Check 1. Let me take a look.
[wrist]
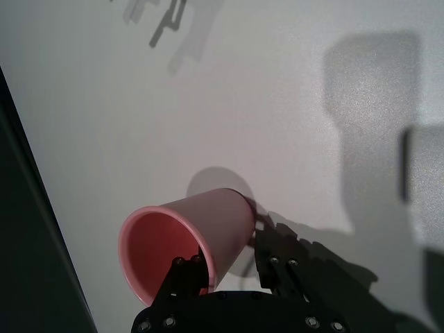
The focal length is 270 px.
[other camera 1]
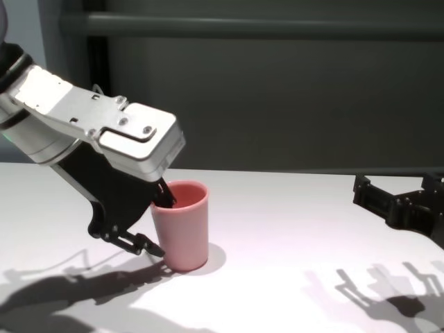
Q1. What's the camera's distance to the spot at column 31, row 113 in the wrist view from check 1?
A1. 413 millimetres

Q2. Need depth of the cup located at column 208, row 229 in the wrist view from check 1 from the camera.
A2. 143 millimetres

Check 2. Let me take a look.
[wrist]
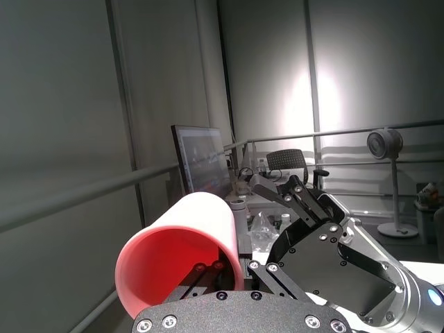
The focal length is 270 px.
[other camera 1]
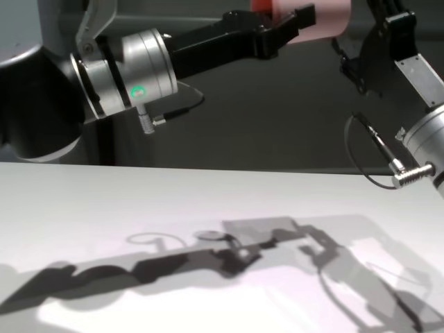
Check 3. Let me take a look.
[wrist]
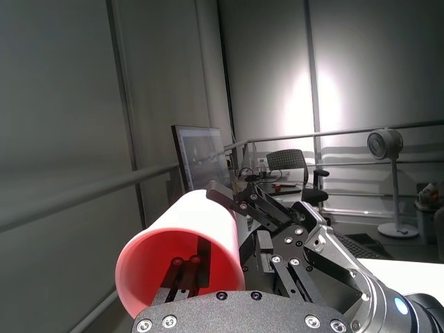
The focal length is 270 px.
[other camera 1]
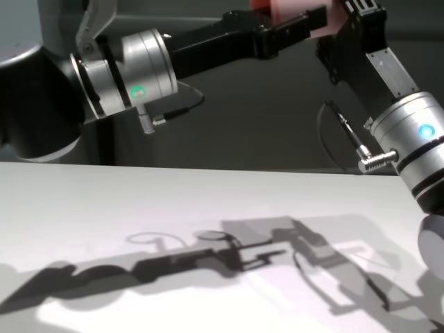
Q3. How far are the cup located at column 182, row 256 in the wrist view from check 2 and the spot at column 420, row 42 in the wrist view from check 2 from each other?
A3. 3154 millimetres

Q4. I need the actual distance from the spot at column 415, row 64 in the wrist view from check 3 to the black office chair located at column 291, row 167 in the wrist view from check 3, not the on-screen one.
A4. 1476 millimetres

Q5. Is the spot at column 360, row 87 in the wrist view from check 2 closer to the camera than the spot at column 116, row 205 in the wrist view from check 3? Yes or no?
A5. No

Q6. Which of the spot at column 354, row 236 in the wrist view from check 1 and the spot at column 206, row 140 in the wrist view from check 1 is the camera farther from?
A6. The spot at column 206, row 140 in the wrist view from check 1

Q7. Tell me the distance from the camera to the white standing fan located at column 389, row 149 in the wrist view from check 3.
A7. 2362 millimetres

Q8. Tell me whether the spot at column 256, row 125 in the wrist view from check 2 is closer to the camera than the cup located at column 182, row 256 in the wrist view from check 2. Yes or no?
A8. No

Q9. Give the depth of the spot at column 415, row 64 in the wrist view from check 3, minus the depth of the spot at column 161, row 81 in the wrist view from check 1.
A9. 2242 millimetres

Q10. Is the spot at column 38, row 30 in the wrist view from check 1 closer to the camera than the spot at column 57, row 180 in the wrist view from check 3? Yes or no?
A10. Yes

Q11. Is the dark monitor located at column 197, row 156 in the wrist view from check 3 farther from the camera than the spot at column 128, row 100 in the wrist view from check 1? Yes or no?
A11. Yes

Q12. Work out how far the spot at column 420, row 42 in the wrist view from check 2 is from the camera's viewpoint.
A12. 2456 millimetres

